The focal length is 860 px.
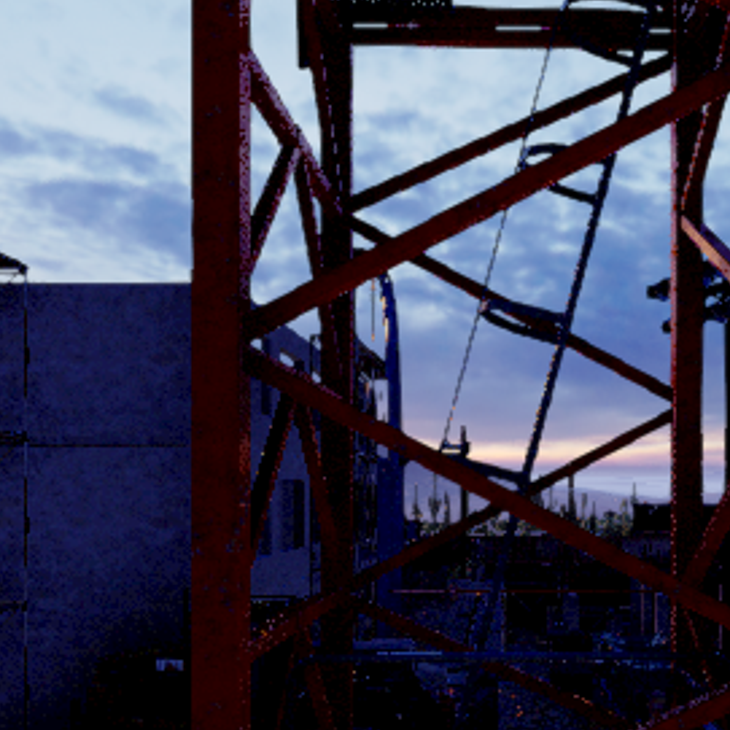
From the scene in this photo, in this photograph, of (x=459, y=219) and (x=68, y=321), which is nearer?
(x=459, y=219)

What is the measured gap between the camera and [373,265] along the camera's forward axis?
353cm

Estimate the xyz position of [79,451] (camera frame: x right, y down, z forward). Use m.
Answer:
(-6.77, 2.30, 22.79)

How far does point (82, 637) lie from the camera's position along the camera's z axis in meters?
22.1

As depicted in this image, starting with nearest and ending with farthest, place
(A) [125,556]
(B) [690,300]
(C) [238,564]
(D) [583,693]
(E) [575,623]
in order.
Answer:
(C) [238,564] < (B) [690,300] < (A) [125,556] < (D) [583,693] < (E) [575,623]

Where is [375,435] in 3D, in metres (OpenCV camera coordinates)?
(0.06, 0.29, 3.43)

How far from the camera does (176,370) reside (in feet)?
74.5

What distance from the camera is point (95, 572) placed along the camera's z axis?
22.3 meters

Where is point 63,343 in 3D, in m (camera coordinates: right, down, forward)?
(-7.11, -0.30, 23.24)

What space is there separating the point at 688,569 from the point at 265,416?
2078 centimetres

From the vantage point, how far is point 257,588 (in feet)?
78.3

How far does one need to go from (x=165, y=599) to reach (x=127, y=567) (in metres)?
1.21

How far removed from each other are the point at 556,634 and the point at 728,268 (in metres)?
25.2

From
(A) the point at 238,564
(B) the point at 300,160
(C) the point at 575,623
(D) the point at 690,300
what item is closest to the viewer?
(A) the point at 238,564

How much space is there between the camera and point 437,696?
26541mm

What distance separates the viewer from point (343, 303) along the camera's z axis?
5892mm

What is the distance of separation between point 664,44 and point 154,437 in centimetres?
1856

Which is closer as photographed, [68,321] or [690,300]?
[690,300]

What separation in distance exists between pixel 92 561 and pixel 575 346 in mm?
19165

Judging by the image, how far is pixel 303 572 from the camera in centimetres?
2899

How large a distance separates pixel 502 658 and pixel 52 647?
2075 centimetres

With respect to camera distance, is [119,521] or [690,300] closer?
[690,300]

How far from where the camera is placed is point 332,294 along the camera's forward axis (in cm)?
357
